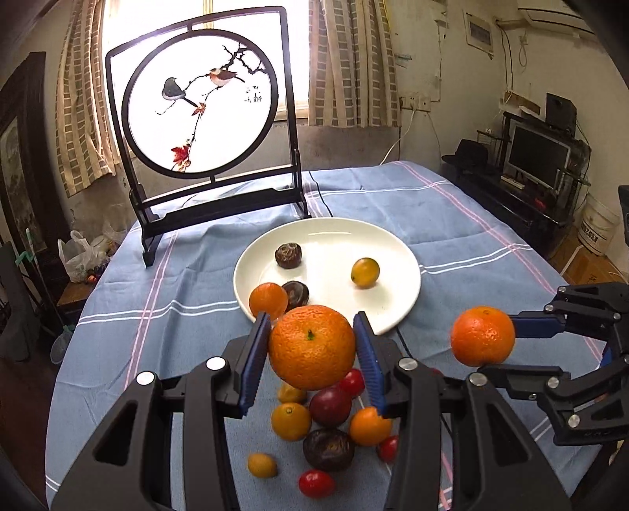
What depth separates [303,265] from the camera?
37.1 cm

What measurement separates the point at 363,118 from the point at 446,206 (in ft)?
2.058

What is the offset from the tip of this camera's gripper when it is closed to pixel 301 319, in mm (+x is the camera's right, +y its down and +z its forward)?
(-4, -6, -20)

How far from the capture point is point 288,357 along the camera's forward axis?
0.100 m

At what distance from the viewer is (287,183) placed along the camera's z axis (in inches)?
24.69

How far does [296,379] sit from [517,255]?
472 mm

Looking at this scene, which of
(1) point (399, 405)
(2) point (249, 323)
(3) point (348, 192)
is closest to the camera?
(1) point (399, 405)

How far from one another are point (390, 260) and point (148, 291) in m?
0.403

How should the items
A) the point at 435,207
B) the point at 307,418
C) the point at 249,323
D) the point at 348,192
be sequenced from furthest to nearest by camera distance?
the point at 348,192
the point at 435,207
the point at 249,323
the point at 307,418

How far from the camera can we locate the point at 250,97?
1.201 feet

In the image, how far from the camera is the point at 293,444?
17.7 centimetres

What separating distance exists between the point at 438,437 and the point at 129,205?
1.413 meters

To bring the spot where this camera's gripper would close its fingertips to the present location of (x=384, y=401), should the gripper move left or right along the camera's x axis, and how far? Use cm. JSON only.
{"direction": "right", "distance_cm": 2.3}

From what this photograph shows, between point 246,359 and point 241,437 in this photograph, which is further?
point 241,437

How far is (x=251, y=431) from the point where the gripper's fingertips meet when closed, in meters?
0.157

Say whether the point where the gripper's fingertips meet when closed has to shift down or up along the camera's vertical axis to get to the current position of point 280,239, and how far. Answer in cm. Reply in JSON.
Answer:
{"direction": "up", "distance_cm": 6.7}

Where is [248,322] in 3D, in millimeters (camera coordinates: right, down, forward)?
(-81, 83, 297)

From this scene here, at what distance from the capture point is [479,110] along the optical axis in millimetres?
1020

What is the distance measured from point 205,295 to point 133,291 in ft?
0.511

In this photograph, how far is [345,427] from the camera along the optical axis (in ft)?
0.617

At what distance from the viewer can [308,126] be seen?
1034 mm

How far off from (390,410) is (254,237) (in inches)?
16.79

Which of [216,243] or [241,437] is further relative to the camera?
[216,243]

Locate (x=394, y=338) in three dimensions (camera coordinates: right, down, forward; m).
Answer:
(0.097, 0.093, 0.261)

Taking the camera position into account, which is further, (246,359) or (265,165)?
(265,165)

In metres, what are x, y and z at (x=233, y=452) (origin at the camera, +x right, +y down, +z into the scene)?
(-0.074, 0.185, 0.167)

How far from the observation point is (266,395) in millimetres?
220
